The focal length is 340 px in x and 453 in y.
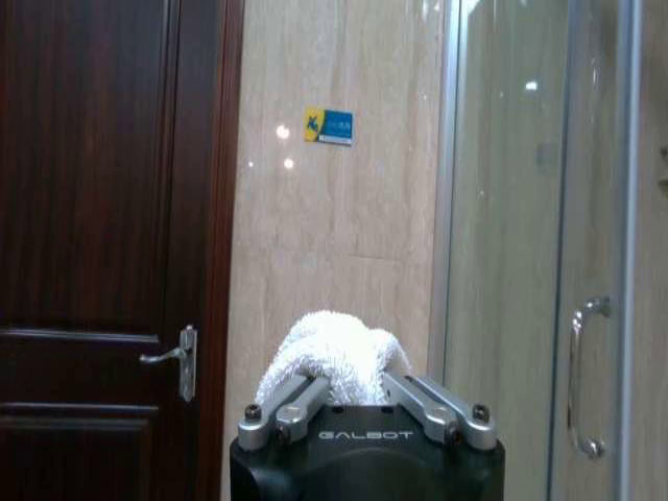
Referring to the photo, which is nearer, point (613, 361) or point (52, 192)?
point (613, 361)

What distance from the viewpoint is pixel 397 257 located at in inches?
34.63

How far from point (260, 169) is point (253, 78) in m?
0.17

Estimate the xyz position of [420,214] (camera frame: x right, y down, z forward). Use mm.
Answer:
(209, -82, 889)

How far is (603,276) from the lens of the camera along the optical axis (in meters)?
0.46

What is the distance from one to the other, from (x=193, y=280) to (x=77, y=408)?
1.264ft

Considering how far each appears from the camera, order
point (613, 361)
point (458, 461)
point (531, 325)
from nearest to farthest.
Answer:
point (458, 461) → point (613, 361) → point (531, 325)

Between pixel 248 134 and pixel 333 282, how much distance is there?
347mm

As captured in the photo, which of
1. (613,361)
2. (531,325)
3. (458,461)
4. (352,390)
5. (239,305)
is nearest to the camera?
(458,461)

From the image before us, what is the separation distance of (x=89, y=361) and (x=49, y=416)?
5.51 inches

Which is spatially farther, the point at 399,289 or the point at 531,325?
the point at 399,289

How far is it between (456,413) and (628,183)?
466 millimetres

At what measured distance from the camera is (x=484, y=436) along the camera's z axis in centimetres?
12.3

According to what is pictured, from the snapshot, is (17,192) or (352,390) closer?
(352,390)

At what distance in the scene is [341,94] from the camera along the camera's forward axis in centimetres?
86.7

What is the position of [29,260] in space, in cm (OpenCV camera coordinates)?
(-79.6, 0.8, 86.1)

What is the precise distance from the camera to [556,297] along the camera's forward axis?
50.9 cm

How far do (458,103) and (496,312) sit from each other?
1.396 ft

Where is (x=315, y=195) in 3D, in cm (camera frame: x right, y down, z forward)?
(-6.2, -11.5, 85.6)

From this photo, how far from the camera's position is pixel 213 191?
2.668 ft

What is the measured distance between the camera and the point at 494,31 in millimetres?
867

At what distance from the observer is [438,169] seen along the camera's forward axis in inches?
35.00

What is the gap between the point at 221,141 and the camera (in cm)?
81.3
